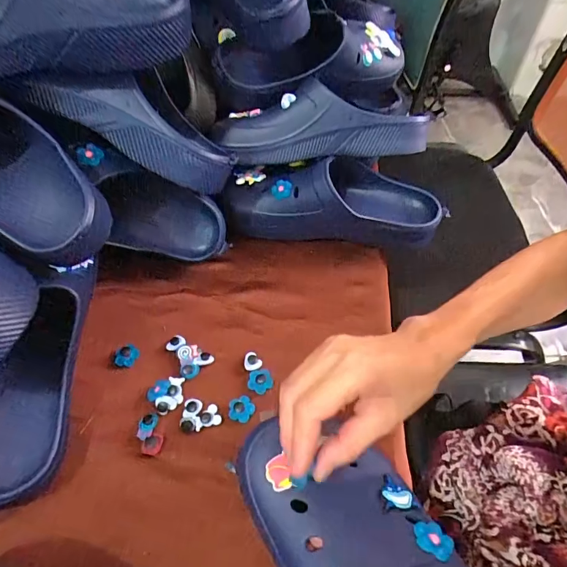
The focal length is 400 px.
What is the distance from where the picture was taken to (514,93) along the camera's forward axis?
185.0 cm

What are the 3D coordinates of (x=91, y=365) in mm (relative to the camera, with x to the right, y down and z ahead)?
(-205, 88, 428)

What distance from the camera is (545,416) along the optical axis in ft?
1.25

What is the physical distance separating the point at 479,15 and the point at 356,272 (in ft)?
5.39

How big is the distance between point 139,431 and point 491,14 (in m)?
1.97

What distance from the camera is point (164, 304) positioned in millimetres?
474

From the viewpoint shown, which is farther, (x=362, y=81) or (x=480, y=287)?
(x=362, y=81)

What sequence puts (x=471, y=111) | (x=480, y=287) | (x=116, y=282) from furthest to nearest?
(x=471, y=111), (x=116, y=282), (x=480, y=287)

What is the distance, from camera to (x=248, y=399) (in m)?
0.39

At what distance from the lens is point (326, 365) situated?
25.6 centimetres

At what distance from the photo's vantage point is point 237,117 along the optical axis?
492 mm

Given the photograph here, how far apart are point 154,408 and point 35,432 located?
10.0 centimetres

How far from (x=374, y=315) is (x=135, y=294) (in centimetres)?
28.3

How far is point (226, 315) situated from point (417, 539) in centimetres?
28.4

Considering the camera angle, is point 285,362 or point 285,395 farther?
point 285,362

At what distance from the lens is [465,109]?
1.84m

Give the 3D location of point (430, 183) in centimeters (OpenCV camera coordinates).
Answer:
(34.4, -23.5, 93.9)

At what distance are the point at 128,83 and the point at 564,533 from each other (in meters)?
0.53

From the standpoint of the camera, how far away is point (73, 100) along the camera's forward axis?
0.37 m

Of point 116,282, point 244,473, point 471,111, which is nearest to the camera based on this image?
point 244,473

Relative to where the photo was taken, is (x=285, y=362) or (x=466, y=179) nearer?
(x=285, y=362)

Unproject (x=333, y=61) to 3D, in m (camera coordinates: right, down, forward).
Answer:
(0.059, -0.263, 0.475)

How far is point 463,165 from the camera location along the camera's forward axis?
0.94 metres
